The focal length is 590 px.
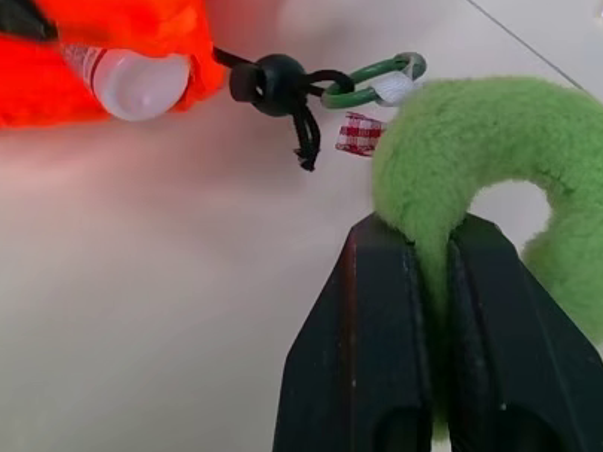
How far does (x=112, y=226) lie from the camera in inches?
8.15

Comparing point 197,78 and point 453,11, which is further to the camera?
point 453,11

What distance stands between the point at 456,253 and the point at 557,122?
29mm

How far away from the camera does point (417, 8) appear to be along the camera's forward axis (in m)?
0.294

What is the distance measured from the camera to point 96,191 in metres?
0.214

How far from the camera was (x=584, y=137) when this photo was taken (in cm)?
8.7

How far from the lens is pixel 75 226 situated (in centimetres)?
20.6

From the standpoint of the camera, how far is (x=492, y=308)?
0.219 feet

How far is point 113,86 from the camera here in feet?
0.637

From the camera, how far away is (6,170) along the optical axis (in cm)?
21.4

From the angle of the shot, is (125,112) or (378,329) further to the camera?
(125,112)

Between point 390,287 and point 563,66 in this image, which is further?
point 563,66

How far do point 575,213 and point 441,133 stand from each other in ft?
0.086

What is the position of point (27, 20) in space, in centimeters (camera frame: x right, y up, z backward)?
(-6.0, 4.5, -13.1)

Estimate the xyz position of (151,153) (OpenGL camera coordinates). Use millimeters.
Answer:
(-55, 27, -224)

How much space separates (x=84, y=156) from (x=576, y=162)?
18.1cm

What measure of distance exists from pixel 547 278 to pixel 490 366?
0.034 m
